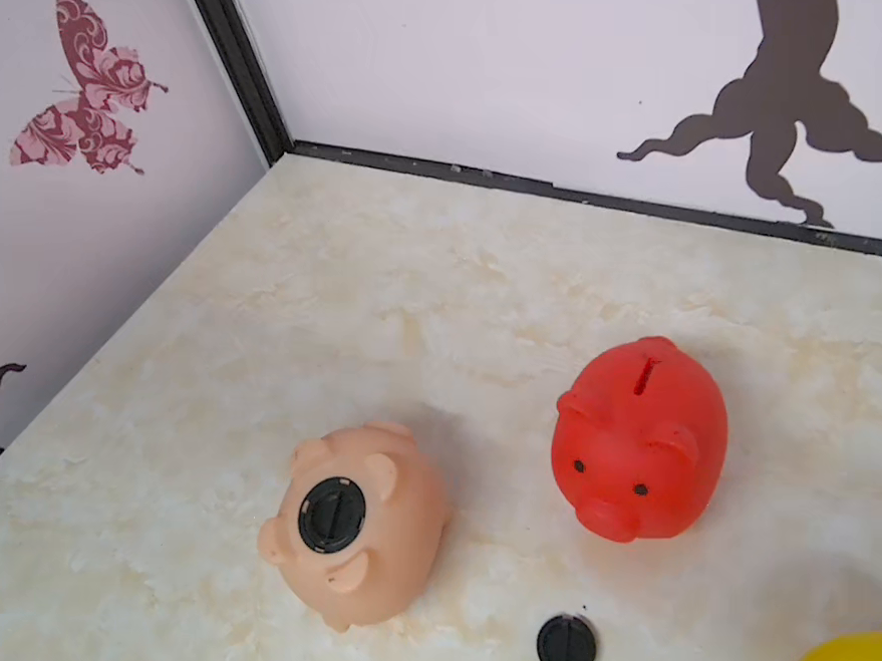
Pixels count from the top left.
Planning a pinch grasp on the glossy peach-pink plastic pig: how wide is it (mm)? No need to be exact. Say it as you would aloud. Answer: one hundred three millimetres
The glossy peach-pink plastic pig is how far from the camera (mm)? No need to be exact. Say it as you would aloud. Answer: four hundred three millimetres
